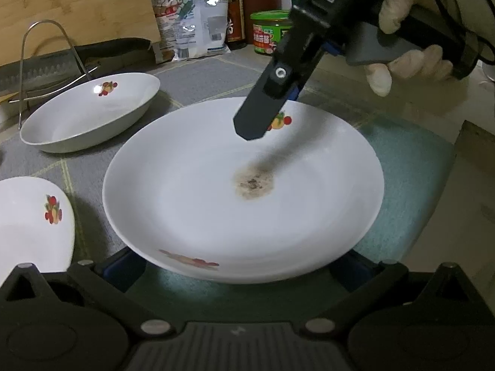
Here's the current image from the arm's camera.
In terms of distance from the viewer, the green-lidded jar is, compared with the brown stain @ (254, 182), farther.
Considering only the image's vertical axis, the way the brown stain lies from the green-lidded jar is down.
